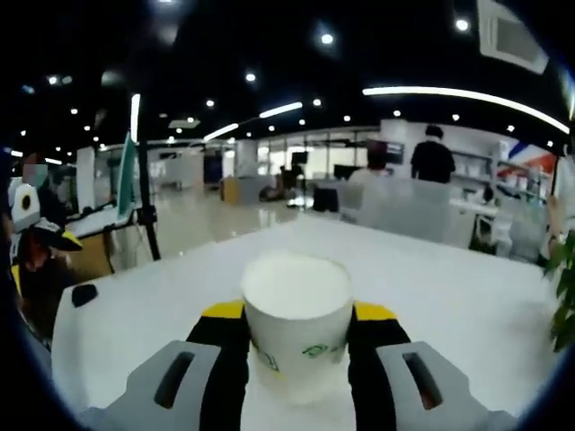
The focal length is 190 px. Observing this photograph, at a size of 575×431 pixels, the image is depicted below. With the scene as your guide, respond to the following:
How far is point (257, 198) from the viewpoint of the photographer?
18.448 ft

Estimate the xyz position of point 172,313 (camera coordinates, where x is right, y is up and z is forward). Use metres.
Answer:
(-0.248, -0.190, 0.283)

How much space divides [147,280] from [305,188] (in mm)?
5376

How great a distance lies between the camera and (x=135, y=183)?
4.285m

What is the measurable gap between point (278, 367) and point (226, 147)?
19.928 feet

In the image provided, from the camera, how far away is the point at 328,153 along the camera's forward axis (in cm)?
565.0

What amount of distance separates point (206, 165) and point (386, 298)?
239.17 inches

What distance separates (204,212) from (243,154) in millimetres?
2154

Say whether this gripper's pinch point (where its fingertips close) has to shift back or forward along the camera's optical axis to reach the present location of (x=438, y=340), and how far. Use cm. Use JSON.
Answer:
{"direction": "forward", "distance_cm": 8.4}

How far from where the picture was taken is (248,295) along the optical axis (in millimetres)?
75

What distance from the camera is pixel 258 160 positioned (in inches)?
220.43

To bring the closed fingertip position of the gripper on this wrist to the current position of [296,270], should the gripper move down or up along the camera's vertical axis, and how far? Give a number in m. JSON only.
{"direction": "up", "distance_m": 0.030}

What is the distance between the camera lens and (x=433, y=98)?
9.126 ft

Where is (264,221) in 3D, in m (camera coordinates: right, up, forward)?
(-0.676, -0.066, 3.974)

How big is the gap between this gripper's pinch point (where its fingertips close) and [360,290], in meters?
0.322

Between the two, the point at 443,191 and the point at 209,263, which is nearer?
the point at 209,263

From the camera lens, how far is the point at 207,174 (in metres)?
5.384

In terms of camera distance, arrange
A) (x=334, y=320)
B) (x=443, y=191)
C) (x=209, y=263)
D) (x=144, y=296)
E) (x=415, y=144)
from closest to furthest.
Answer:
(x=334, y=320), (x=144, y=296), (x=209, y=263), (x=443, y=191), (x=415, y=144)

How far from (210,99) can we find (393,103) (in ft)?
13.831

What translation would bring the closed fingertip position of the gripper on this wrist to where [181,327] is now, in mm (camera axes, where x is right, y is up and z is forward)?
(-222, -144, 129)

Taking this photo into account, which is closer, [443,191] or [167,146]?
[443,191]

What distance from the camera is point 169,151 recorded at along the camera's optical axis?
4.762 meters

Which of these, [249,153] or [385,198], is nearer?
[385,198]

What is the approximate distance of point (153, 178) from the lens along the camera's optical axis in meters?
4.668

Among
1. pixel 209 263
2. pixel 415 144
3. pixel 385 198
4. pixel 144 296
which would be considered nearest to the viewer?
pixel 144 296

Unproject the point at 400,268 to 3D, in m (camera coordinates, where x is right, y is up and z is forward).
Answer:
(0.303, -0.146, 0.486)

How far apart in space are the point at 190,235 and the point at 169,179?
10.727 feet
